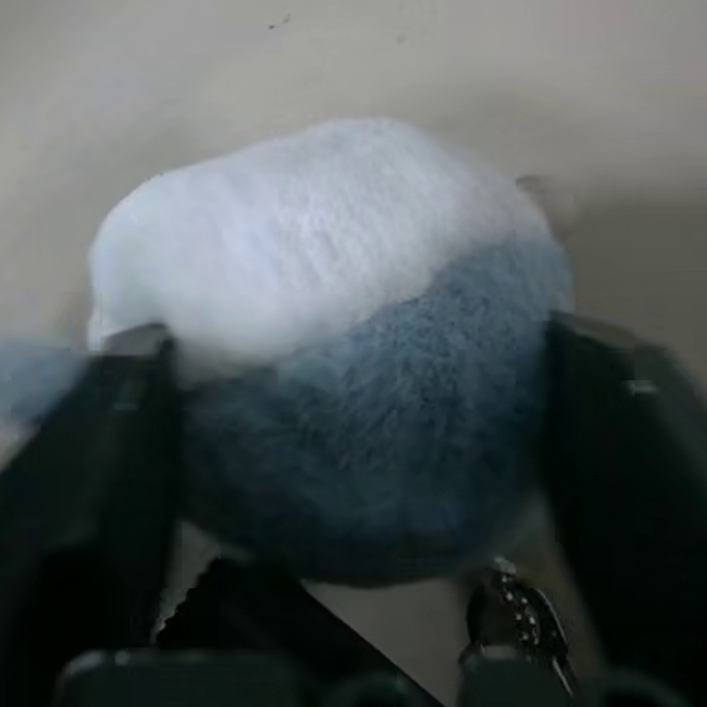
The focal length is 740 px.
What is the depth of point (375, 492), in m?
0.085
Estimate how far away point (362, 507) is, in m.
0.085
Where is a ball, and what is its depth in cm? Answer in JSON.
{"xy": [333, 327], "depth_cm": 8.5}
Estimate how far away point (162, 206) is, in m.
0.098
